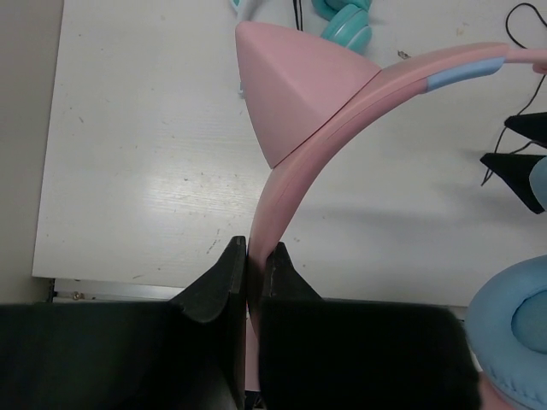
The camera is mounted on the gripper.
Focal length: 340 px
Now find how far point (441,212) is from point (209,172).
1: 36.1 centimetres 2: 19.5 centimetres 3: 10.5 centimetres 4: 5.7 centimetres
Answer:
1: 36.1 centimetres
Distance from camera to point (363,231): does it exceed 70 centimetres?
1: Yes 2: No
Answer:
2: No
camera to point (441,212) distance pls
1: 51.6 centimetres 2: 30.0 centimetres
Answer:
1: 51.6 centimetres
